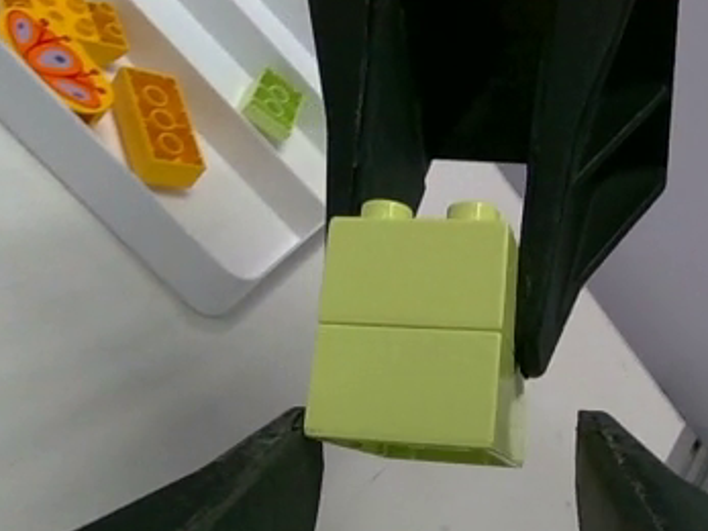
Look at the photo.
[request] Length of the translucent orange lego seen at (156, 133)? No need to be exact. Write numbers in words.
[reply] seventy-two millimetres
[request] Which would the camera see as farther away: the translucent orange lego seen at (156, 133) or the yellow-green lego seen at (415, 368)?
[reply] the translucent orange lego
